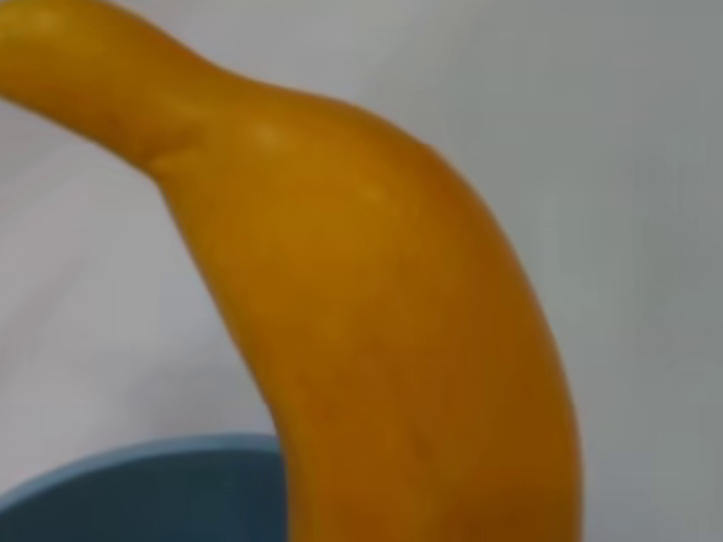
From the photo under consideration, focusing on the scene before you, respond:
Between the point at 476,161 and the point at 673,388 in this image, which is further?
the point at 476,161

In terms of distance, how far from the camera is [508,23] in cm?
36.1

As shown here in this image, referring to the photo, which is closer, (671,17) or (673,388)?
(673,388)

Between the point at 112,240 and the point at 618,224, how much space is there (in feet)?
0.47

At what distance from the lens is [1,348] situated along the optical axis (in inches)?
13.36

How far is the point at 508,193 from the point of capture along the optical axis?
0.33 meters

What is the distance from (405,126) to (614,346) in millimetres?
94

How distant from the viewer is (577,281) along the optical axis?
304 mm

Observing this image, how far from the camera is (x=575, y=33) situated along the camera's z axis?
353 mm

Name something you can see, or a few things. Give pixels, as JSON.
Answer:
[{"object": "banana", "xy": [395, 366]}]

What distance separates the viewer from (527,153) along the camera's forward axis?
1.088 ft

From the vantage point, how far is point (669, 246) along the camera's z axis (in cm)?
30.4

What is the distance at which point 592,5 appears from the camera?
0.36m

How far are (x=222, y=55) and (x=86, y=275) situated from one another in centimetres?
8.6

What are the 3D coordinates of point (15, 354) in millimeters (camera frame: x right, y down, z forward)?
(-94, 23, 337)

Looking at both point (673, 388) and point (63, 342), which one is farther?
point (63, 342)

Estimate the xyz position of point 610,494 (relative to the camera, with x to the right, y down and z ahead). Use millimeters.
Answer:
(55, 49, 272)

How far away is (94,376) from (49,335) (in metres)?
0.02
